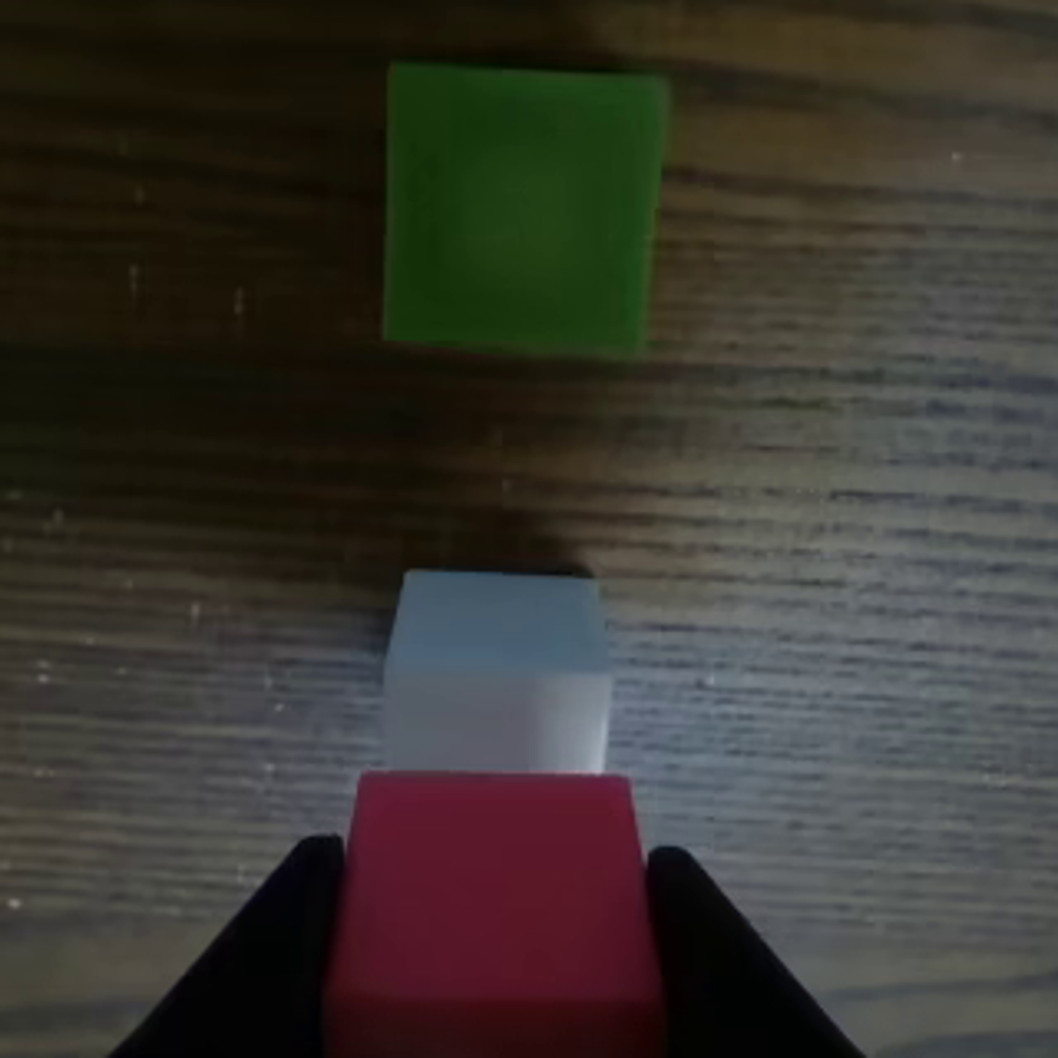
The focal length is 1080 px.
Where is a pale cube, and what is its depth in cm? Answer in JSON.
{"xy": [504, 676], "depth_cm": 11.9}
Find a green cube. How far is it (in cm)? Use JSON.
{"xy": [527, 203], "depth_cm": 10.2}
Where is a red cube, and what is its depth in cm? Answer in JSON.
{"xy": [487, 950], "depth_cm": 8.1}
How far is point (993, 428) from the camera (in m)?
0.135
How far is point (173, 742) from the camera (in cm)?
15.4
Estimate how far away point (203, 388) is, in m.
0.136
